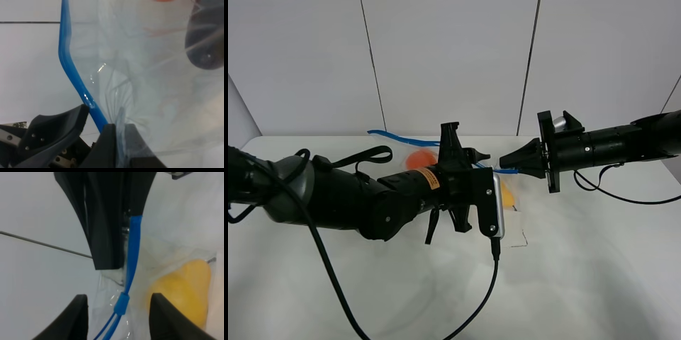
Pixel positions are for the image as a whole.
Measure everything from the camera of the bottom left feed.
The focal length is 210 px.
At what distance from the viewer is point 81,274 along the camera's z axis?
543 millimetres

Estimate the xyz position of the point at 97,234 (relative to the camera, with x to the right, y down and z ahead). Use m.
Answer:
(-0.012, -0.017, 0.174)

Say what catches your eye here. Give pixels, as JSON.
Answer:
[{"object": "small blue slider", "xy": [122, 304]}]

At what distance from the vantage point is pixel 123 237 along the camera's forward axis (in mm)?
171

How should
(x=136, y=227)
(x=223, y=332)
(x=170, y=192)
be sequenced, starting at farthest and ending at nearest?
1. (x=170, y=192)
2. (x=223, y=332)
3. (x=136, y=227)

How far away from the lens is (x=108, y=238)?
16.9 centimetres

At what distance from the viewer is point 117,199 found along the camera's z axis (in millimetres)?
157

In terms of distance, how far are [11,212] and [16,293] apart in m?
0.191

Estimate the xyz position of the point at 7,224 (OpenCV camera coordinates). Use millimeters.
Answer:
(-246, -71, 508)

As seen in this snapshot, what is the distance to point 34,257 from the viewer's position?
20.38 inches

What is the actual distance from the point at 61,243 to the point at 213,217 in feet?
1.181

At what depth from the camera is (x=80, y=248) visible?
1.824 feet

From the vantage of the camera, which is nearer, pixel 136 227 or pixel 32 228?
pixel 136 227

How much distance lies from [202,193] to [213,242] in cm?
7.9

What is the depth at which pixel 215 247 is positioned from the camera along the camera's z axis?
325 millimetres

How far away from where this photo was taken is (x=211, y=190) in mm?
325

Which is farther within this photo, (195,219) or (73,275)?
(73,275)
